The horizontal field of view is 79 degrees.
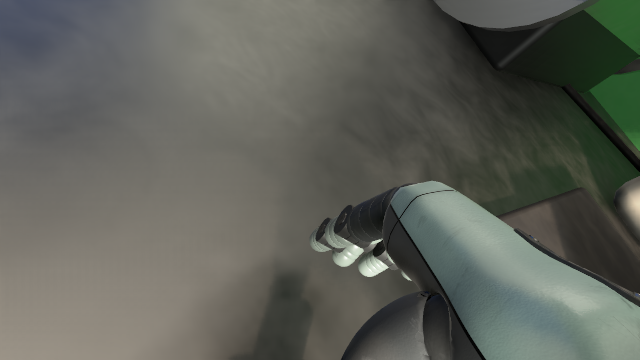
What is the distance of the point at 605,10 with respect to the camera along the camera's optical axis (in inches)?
26.97

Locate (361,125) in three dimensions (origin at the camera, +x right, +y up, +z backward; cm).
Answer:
(4.0, 5.3, -37.2)

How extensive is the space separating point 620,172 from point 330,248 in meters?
0.98

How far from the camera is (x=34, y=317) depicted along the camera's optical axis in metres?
0.16

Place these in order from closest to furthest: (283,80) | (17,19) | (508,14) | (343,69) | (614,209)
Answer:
(17,19), (283,80), (343,69), (508,14), (614,209)

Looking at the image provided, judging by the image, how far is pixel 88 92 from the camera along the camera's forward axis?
0.22 metres

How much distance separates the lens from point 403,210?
12.7cm

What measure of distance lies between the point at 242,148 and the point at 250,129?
21 mm

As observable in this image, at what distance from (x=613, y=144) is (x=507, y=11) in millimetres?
646

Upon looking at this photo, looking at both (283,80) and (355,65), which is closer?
(283,80)

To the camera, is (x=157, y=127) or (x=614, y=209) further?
(x=614, y=209)

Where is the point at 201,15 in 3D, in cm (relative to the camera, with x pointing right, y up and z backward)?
(-9.9, 13.8, -32.3)

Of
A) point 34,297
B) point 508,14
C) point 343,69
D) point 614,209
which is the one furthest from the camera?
point 614,209

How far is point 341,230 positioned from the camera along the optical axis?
0.18m

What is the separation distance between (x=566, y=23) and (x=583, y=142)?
298mm

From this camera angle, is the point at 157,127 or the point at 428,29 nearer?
the point at 157,127

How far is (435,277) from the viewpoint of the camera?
0.10 meters

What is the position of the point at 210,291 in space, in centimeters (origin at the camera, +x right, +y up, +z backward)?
(-5.8, -5.9, -20.3)

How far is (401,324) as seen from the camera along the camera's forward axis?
9.4 centimetres

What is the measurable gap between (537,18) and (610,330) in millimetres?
672

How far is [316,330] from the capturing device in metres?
0.23

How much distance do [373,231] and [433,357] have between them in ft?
0.24

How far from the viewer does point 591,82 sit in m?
1.08
